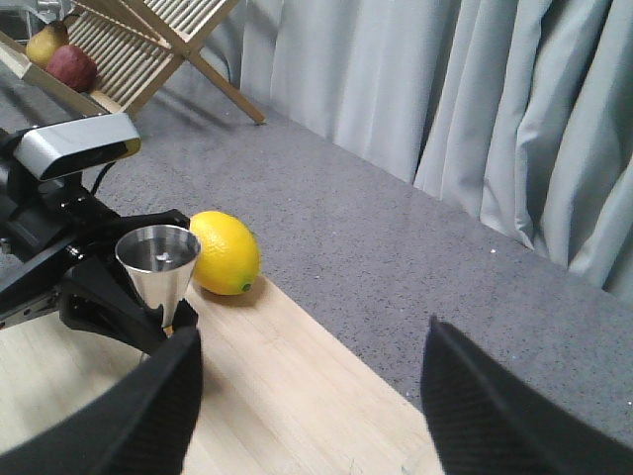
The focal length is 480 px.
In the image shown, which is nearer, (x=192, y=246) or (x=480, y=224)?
(x=192, y=246)

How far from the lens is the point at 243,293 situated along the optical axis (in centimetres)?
44.3

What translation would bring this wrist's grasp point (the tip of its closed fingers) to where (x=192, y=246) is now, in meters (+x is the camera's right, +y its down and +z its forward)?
(-0.077, -0.020, 0.174)

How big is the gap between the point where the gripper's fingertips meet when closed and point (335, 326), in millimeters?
336

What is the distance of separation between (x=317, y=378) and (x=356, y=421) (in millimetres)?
45

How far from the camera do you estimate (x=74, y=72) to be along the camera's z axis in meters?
0.78

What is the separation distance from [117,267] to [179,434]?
244 mm

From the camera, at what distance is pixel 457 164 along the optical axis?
2.148 feet

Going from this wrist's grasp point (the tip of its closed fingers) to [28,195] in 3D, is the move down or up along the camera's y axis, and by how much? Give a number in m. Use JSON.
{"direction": "up", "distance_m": 0.052}

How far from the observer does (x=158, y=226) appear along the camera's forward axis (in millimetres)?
293

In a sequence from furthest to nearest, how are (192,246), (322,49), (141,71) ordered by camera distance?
(322,49) → (141,71) → (192,246)

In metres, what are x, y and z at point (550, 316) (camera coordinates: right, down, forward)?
(0.236, 0.091, 0.499)

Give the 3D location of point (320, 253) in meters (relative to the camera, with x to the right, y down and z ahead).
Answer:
(0.001, 0.030, 0.549)

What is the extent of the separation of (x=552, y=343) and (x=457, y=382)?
42.4 cm

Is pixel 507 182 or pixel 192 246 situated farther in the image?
pixel 507 182

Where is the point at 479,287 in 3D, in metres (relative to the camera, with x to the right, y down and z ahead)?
(0.173, 0.065, 0.527)

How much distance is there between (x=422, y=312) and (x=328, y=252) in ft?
0.42

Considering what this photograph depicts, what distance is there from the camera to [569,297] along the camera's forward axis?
53.1cm

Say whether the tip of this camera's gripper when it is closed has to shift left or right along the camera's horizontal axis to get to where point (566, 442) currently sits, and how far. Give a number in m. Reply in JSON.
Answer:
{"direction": "right", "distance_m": 0.034}

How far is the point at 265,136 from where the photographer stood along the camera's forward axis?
2.766ft

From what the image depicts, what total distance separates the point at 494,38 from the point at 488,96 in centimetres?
6.8

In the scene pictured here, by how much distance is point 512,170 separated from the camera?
586mm

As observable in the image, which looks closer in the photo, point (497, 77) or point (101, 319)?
point (101, 319)

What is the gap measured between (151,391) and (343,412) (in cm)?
28.6

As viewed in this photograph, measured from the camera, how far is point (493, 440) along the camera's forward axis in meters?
0.08

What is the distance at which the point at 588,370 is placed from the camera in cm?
43.7

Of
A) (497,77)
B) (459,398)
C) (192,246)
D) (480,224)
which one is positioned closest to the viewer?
(459,398)
